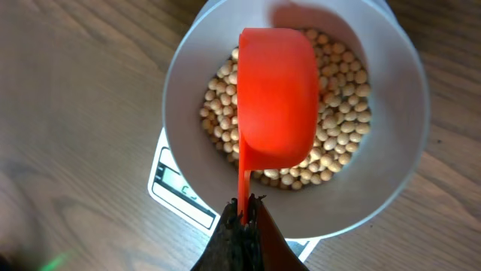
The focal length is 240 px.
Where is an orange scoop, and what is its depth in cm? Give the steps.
Location: (278, 83)
Edges: (238, 125), (316, 125)
Size in pixels = 316 - 238 = 78 px
Real size ≈ 2.9 cm
Distance from the camera = focal length × real size / size in pixels = 240 × 2.9 / 78 = 8.9 cm
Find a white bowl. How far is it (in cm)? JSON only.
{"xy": [325, 210], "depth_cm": 12.6}
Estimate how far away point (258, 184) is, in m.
0.158
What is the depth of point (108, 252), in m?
0.290
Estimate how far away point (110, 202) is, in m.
0.274
